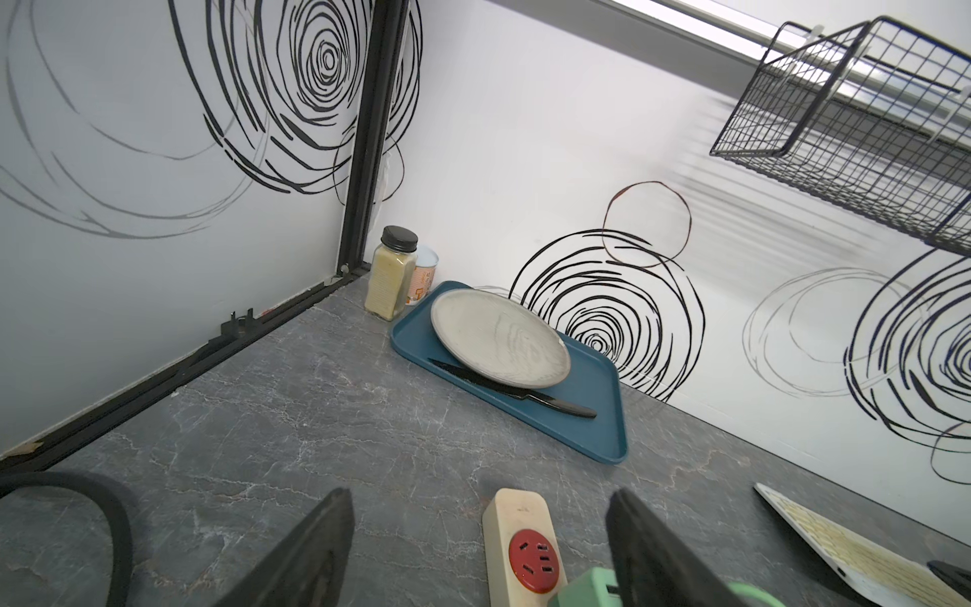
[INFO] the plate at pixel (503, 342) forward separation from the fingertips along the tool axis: 34.0 cm
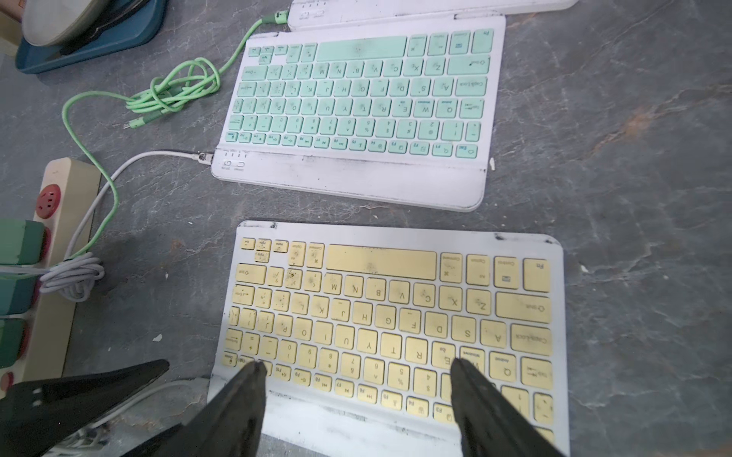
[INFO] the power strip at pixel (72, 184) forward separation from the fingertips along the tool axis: 20.9 cm
